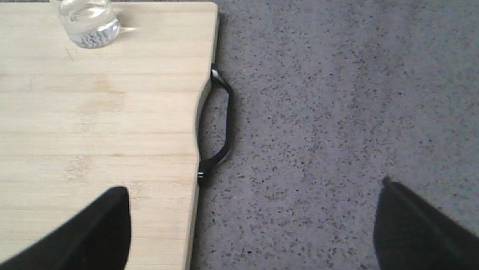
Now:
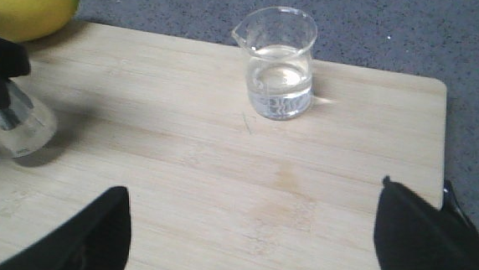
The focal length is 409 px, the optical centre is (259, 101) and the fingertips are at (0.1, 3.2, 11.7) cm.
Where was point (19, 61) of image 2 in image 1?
out of view
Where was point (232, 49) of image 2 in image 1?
[52, 4]
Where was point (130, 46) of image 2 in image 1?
out of view
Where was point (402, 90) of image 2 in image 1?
[186, 12]
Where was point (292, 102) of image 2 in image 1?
[103, 33]
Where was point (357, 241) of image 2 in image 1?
[154, 108]
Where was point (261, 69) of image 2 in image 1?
[74, 12]
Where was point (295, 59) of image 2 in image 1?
out of view
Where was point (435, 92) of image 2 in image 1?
[209, 10]
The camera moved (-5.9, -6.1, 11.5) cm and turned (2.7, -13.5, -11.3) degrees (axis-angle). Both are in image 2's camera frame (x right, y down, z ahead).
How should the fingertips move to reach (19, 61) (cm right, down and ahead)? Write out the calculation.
In image 1: out of view, so can't triangulate
Depth ≈ 24.5 cm
Right of the camera ≈ -14.2 cm
Down from the camera ≈ -2.4 cm
Offset = (right, down, depth) - fingertips = (-14.2, -2.4, 24.5) - (0.1, 3.2, 11.7) = (-14.3, -5.6, 12.8) cm
Would closing now pinch that exact spot? no
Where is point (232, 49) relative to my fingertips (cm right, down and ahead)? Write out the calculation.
In image 1: (52, 4)
Lens distortion: too large to triangulate
Depth ≈ 33.3 cm
Right of the camera = (x - centre x) * depth / focal length = (232 - 259) * 33.3 / 409 = -2.2 cm
Down from the camera = (y - centre y) * depth / focal length = (49 - 101) * 33.3 / 409 = -4.2 cm
Offset = (right, down, depth) - fingertips = (-2.2, -4.2, 33.3) - (0.1, 3.2, 11.7) = (-2.3, -7.4, 21.6) cm
Would closing now pinch that exact spot? no
